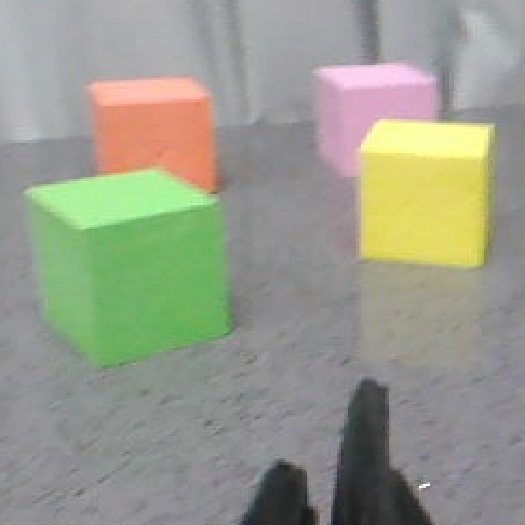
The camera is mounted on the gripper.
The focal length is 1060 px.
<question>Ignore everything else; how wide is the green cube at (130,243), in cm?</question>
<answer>A gripper closing on the green cube at (130,243) needs an opening of about 8.1 centimeters.</answer>
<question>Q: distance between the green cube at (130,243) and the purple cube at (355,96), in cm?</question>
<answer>The segment joining the green cube at (130,243) and the purple cube at (355,96) has a length of 27.5 centimeters.</answer>
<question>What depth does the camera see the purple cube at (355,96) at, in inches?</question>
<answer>In camera coordinates, the purple cube at (355,96) has a depth of 25.7 inches.</answer>
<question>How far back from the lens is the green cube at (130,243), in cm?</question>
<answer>The z-distance from the camera to the green cube at (130,243) is 41.6 centimeters.</answer>
